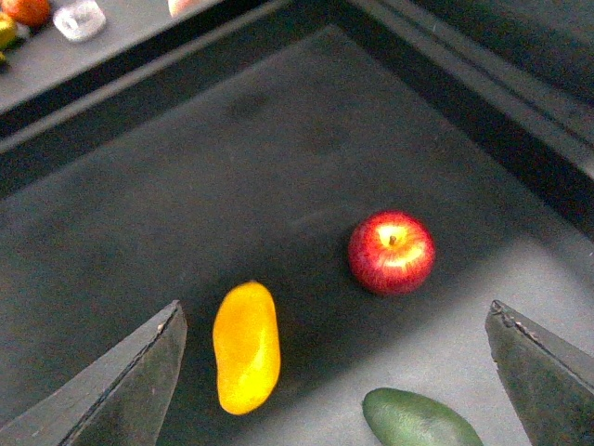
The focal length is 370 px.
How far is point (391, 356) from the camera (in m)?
0.35
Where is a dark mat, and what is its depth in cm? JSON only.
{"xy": [279, 140], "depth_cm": 50.4}
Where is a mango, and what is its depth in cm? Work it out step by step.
Position in the image: (246, 347)
Edge pixels: (240, 285), (252, 409)
Span in the image = √((252 - 240)² + (409 - 285)²) = 125 px
True span ≈ 11.5 cm
Depth = focal length · true span / span in the image = 370 · 11.5 / 125 = 34.0 cm
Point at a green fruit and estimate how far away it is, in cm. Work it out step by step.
Position in the image: (419, 419)
Edge pixels: (364, 416), (461, 416)
Span in the image = 461 - 364 = 97 px
True span ≈ 7.6 cm
Depth = focal length · true span / span in the image = 370 · 7.6 / 97 = 29.0 cm
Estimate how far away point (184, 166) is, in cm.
51.8
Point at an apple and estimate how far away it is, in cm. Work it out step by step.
Position in the image: (392, 253)
Edge pixels: (360, 223), (420, 283)
Span in the image = √((420 - 360)² + (283 - 223)²) = 85 px
True span ≈ 7.9 cm
Depth = focal length · true span / span in the image = 370 · 7.9 / 85 = 34.4 cm
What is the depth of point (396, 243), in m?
0.34
